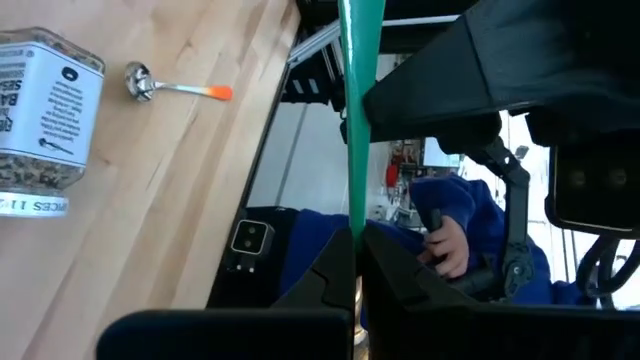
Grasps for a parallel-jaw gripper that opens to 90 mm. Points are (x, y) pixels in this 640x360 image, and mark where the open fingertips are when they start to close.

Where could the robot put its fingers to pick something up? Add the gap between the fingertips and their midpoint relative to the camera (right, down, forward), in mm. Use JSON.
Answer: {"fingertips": [[127, 111], [137, 53]], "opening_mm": 51, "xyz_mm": [-163, -86, 274]}

